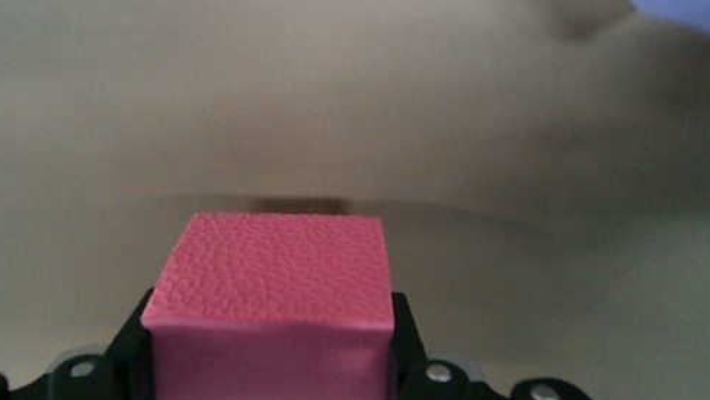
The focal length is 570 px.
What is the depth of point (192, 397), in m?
0.134
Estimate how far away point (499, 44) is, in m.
0.185
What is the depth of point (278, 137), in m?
0.198
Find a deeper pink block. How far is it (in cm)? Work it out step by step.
Pixel: (269, 319)
Edge pixels: (153, 339), (390, 339)
Apparent size = 390 - 153 = 237 px
Real size ~ 5.5 cm
Distance from the camera = focal length * real size / apparent size = 570 * 5.5 / 237 = 13.2 cm
